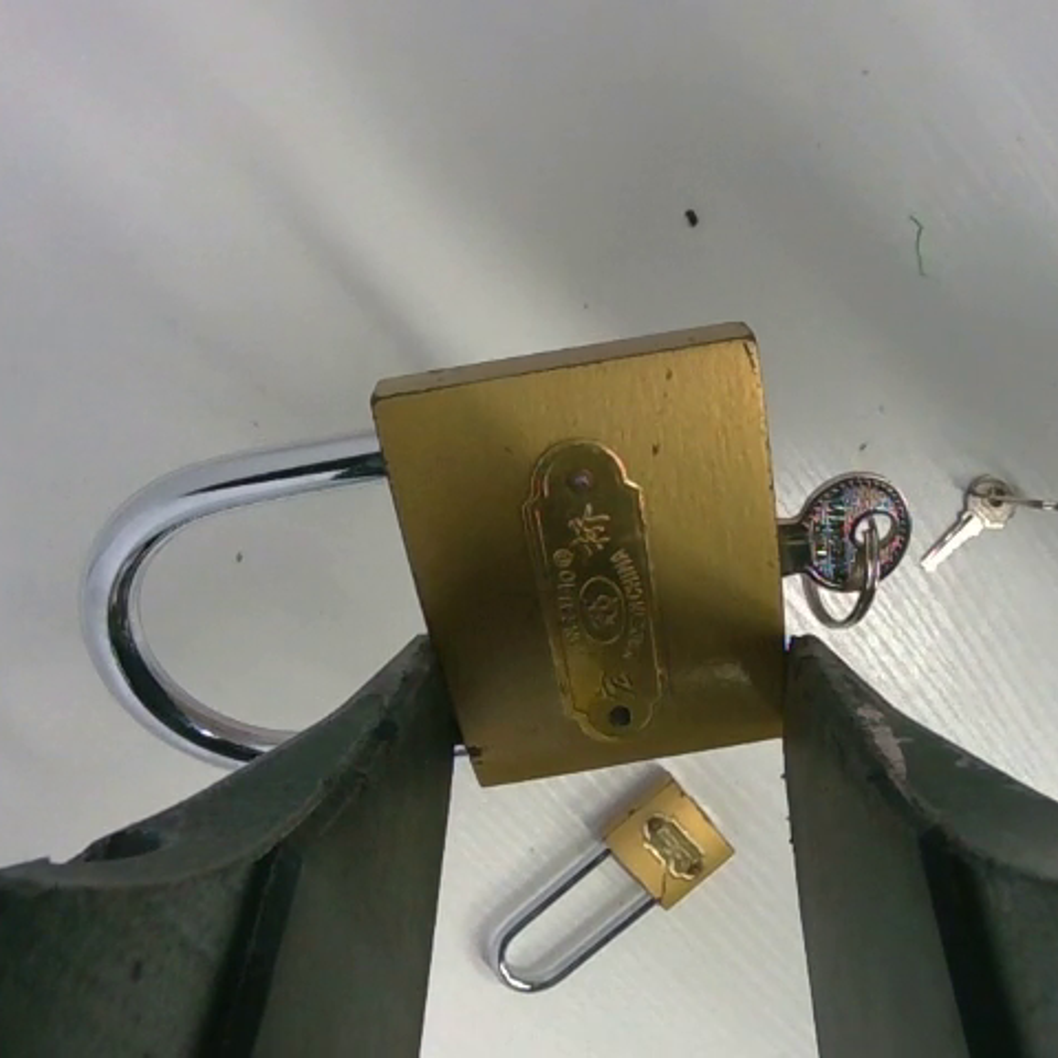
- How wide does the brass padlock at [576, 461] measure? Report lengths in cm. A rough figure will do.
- About 5 cm.
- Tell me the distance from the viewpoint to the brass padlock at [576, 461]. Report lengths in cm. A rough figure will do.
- About 12 cm.
